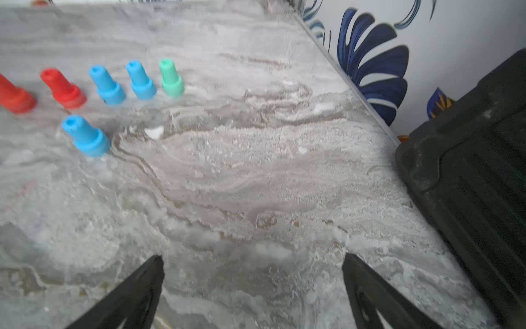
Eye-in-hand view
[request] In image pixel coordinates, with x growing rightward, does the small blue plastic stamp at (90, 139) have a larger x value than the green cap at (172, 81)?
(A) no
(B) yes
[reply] (A) no
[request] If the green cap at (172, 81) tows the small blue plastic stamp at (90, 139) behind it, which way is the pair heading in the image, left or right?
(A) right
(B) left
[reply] (A) right
